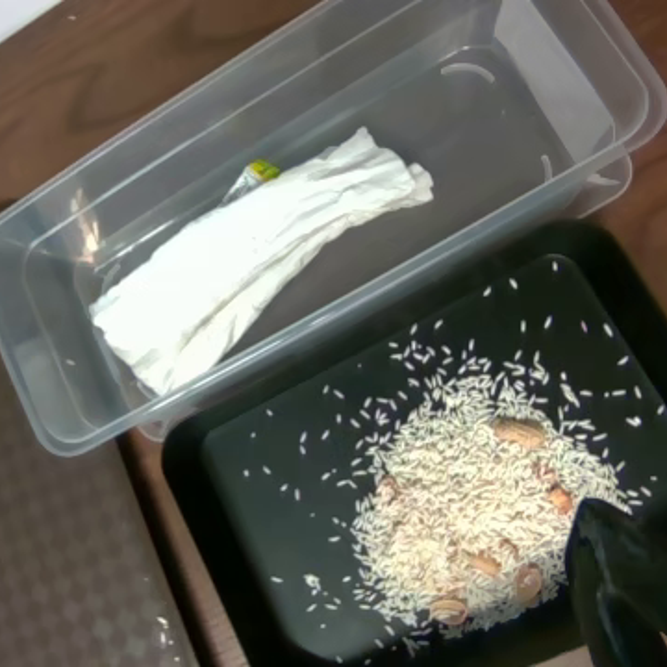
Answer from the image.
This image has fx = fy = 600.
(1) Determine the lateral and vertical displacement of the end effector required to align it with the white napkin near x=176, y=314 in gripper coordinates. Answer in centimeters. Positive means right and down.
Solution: [-5.2, 6.5]
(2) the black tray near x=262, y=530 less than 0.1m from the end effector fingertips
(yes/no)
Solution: No
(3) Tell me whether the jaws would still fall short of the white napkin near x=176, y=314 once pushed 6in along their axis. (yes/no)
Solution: Yes
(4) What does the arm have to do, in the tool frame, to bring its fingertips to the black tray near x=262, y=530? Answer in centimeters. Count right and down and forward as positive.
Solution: [-0.2, 19.1, 21.0]
